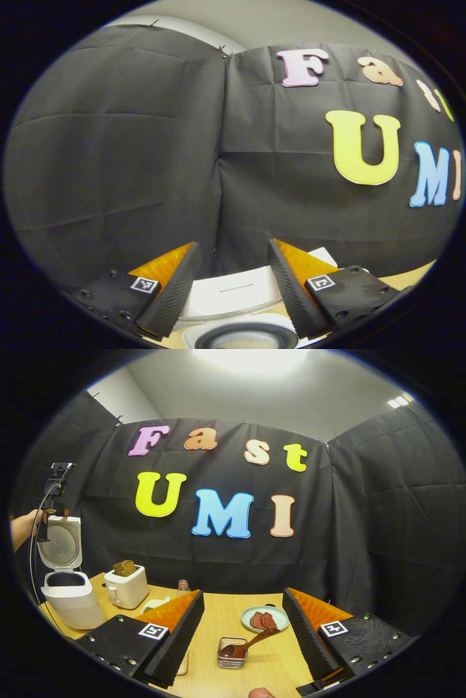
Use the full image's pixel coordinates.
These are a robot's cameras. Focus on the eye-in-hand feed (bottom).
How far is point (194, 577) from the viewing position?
36.90 inches

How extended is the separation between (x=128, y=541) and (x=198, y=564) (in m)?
0.535

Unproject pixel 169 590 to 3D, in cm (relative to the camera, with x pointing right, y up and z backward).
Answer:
(-34.7, -41.0, -72.2)

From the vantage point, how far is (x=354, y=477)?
893 millimetres

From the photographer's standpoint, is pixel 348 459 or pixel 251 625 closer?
pixel 251 625

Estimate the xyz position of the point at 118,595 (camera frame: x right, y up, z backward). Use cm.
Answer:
(-46.3, -31.8, -43.3)

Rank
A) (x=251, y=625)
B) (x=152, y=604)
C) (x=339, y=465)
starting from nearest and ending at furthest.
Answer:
(x=251, y=625) < (x=152, y=604) < (x=339, y=465)

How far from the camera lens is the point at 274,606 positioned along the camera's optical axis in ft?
2.044

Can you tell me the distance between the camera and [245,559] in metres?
0.967

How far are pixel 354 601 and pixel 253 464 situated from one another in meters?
1.277

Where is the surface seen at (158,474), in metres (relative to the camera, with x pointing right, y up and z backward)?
(-0.518, 0.391, -0.951)

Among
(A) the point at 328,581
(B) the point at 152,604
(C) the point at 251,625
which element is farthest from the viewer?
(A) the point at 328,581

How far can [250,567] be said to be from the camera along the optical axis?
0.962 metres

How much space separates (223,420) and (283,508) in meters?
0.981

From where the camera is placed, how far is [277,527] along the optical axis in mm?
996

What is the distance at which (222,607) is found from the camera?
616 millimetres

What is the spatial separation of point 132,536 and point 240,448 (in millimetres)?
1042

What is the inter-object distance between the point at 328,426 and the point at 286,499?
5.662ft

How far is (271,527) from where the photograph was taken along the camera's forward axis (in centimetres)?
99.6

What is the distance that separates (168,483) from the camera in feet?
3.169

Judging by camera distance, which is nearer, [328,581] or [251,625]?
[251,625]

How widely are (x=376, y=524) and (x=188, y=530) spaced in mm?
1212

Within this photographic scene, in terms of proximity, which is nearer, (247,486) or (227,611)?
(227,611)
